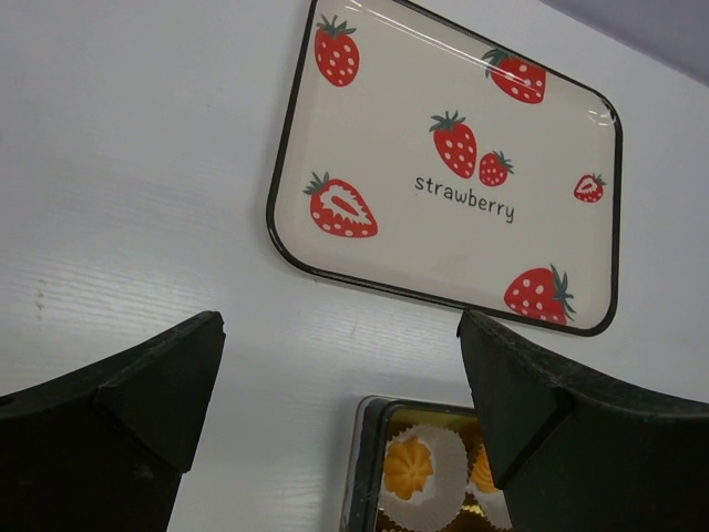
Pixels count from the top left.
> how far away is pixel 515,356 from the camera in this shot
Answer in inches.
4.0
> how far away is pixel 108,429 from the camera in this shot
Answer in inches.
3.2
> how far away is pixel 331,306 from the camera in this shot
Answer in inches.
13.3
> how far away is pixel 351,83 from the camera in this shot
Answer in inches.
14.6
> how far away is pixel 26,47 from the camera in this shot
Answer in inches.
11.4
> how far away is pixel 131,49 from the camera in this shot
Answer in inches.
12.3
